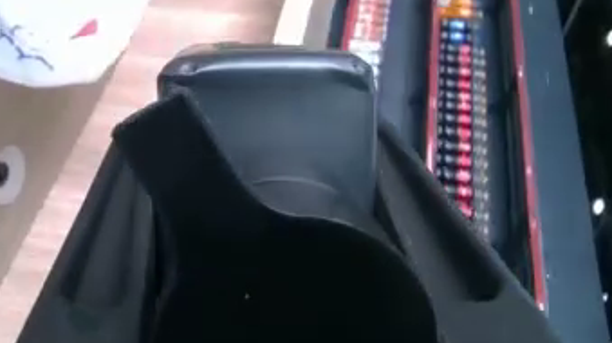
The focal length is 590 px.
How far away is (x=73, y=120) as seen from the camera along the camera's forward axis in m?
0.640

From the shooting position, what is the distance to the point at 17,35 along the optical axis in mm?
383

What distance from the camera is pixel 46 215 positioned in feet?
1.897

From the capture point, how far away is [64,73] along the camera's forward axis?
0.454 metres

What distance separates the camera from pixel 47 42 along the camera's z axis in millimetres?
403

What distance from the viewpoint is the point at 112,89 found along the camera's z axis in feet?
2.300

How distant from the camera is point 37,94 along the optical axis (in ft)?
1.837
